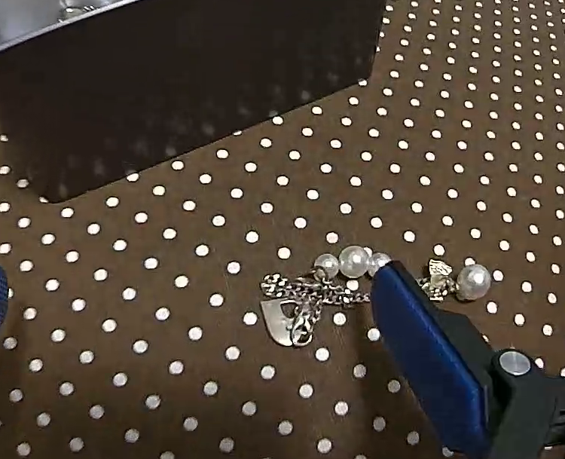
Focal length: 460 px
Looking through the camera, pixel (402, 191) is about 6 inches away.
Comparing pixel (117, 194) with pixel (402, 334), the nearer to the camera is pixel (402, 334).
Of pixel (133, 82) and pixel (305, 163), the one nearer the lens is pixel (133, 82).
